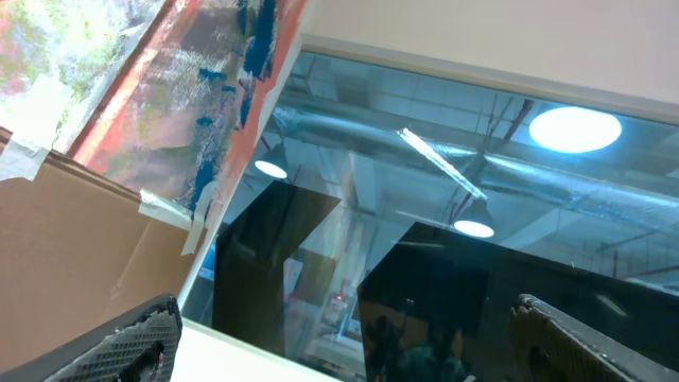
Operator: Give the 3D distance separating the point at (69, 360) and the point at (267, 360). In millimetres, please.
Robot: I get 851mm.
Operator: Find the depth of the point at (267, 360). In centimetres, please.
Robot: I'd estimate 81.5cm.
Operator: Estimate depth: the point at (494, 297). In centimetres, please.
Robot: I'd estimate 83.6cm.
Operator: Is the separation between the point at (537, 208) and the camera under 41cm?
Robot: no
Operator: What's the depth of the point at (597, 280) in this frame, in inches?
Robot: The camera is 32.8in from the point at (597, 280).
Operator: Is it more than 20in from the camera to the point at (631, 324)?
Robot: yes
